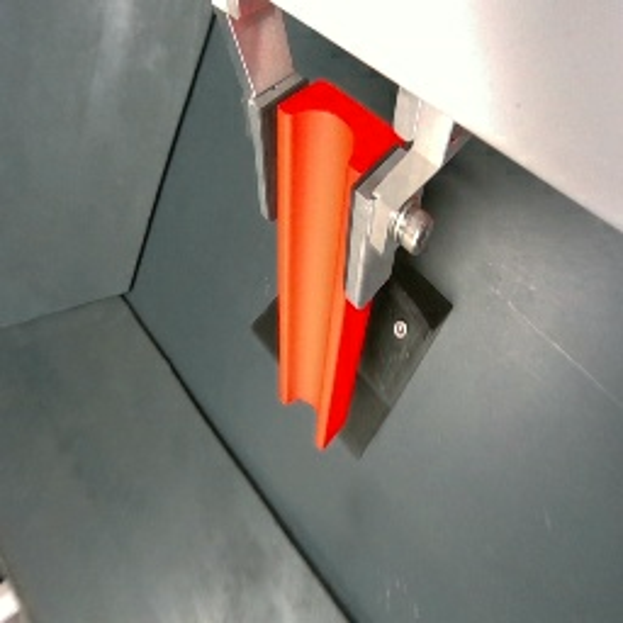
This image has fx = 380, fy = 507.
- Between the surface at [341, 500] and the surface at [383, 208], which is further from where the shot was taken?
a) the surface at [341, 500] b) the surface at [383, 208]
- a
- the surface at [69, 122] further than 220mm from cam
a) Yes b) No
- a
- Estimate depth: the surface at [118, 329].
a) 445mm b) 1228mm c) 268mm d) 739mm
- a
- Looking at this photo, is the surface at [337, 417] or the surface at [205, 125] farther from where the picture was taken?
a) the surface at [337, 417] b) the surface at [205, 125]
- b
